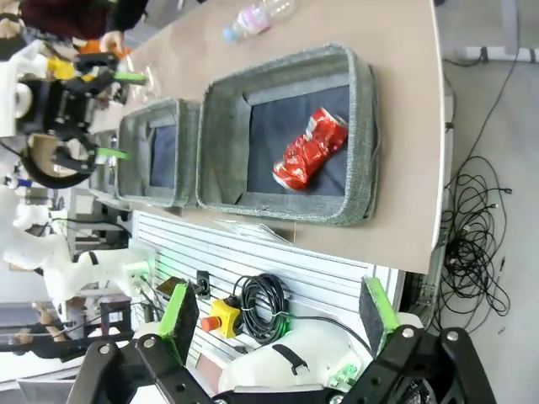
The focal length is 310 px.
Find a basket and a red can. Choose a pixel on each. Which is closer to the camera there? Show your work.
Basket: pixel (364, 126), depth ≈ 34.8 cm
Red can: pixel (311, 151), depth ≈ 41.6 cm
Compare the depths: 34.8 < 41.6
Answer: basket
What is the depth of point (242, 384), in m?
0.38
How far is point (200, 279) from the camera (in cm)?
86.2
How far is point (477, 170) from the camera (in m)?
0.92
